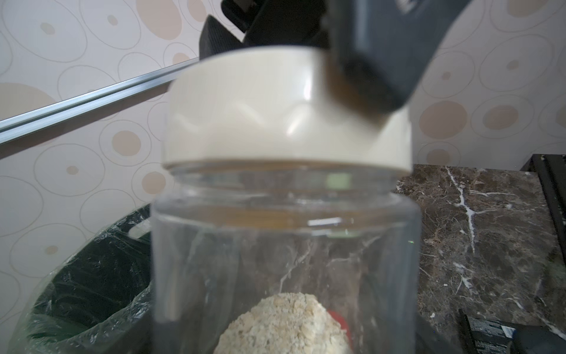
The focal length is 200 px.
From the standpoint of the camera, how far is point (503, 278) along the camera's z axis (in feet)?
1.032

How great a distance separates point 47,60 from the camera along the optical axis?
0.378m

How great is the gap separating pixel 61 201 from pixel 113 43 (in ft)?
1.123

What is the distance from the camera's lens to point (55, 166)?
403 millimetres

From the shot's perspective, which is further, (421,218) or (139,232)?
(421,218)

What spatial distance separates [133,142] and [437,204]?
75.1cm

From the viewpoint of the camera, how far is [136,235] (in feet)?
1.078

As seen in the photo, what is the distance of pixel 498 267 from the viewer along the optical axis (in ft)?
1.076

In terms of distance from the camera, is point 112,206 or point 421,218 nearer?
point 421,218

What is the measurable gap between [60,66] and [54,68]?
10 mm

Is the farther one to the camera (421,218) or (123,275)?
(421,218)

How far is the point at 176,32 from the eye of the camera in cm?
54.0

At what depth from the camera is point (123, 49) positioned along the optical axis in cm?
46.1

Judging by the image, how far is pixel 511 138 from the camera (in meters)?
0.498

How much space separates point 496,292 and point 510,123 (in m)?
0.413

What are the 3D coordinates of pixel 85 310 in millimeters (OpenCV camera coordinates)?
(-253, 162, 255)

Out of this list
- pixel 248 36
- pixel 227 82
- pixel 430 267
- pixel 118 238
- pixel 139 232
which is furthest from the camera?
pixel 430 267

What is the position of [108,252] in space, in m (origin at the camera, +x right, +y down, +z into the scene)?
(-0.261, 0.107, 0.300)

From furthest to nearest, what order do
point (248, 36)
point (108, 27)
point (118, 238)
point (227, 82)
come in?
point (108, 27), point (118, 238), point (248, 36), point (227, 82)

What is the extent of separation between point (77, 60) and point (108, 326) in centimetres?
50.2

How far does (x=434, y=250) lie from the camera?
0.382 m

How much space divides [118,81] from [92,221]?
1.017 feet

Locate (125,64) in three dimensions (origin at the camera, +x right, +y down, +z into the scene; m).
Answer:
(-0.367, -0.248, 0.466)
